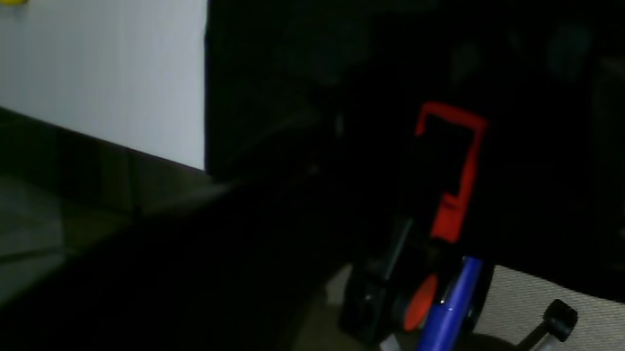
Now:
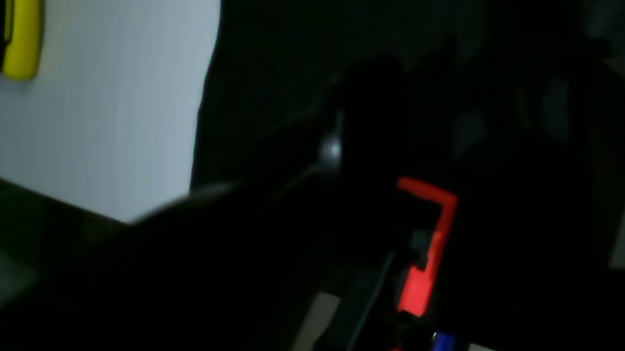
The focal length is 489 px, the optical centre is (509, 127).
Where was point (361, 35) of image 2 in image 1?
out of view
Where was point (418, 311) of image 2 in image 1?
[451, 238]
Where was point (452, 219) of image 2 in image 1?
[482, 144]
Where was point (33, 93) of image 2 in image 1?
[28, 18]
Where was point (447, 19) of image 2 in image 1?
out of view
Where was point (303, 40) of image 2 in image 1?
out of view
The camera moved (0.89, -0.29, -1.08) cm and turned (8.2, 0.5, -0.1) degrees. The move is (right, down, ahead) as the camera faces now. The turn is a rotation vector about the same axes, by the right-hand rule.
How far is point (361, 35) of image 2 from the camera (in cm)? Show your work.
In image 1: out of view, so can't triangulate
Depth: about 23.3 cm
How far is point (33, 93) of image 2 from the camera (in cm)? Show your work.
In image 1: (28, 18)
Lens distortion: too large to triangulate
Depth: about 35.5 cm
